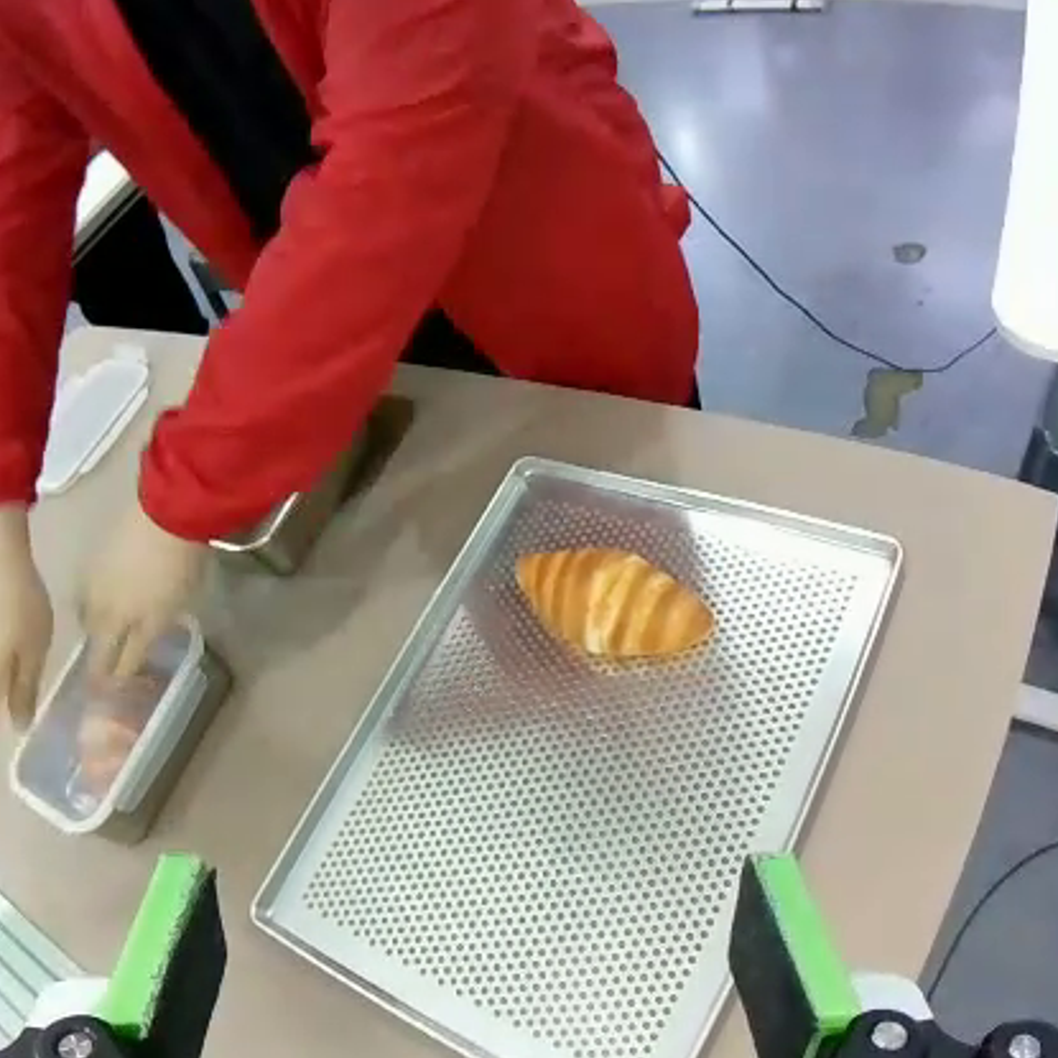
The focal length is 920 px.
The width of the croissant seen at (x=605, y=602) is 0.070 m.
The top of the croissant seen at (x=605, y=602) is 0.049 m above the work surface.
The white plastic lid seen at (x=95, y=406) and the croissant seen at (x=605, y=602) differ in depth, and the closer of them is the croissant.
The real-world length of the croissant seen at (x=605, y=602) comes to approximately 0.116 m.
